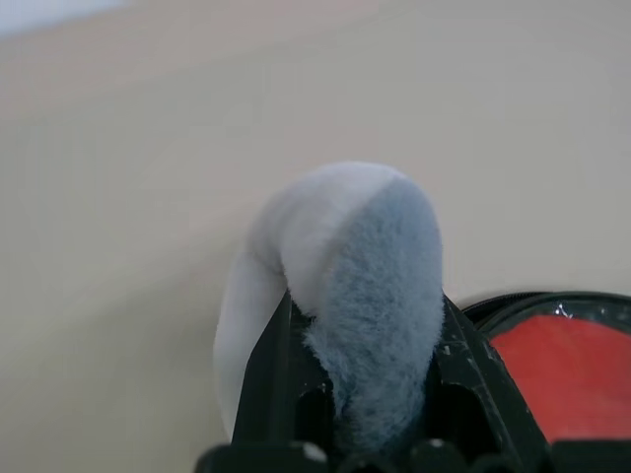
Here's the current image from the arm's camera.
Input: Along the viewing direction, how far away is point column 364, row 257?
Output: Approx. 62 millimetres.
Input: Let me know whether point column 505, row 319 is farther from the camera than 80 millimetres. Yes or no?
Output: Yes.
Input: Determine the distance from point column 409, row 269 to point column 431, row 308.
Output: Approx. 7 millimetres.
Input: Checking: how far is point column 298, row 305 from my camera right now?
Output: Approx. 68 millimetres.
